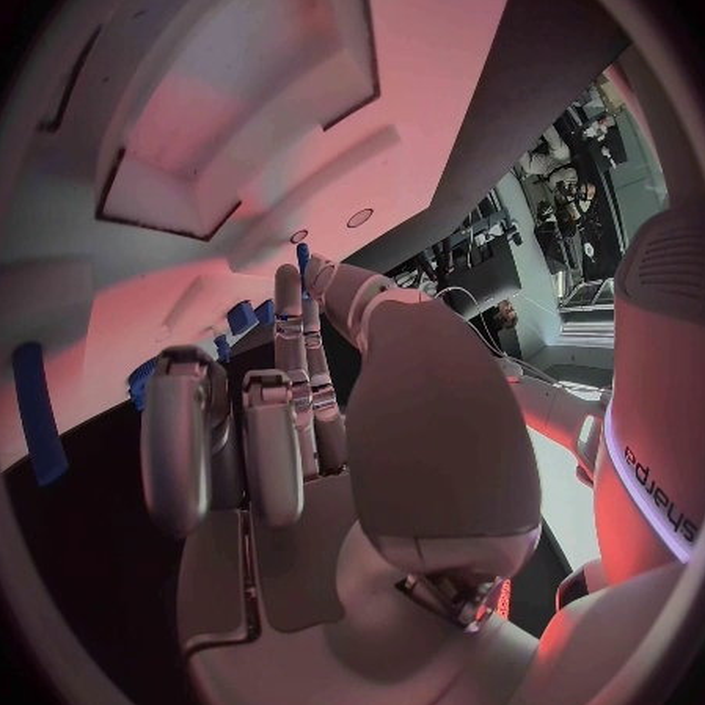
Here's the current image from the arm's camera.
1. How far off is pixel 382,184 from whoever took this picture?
12.0 centimeters
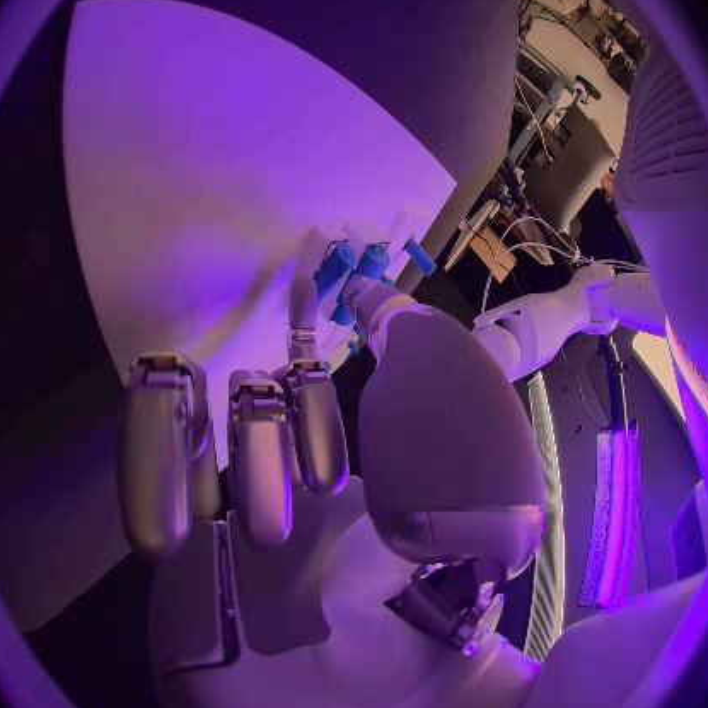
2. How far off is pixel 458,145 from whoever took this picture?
20.1 centimeters
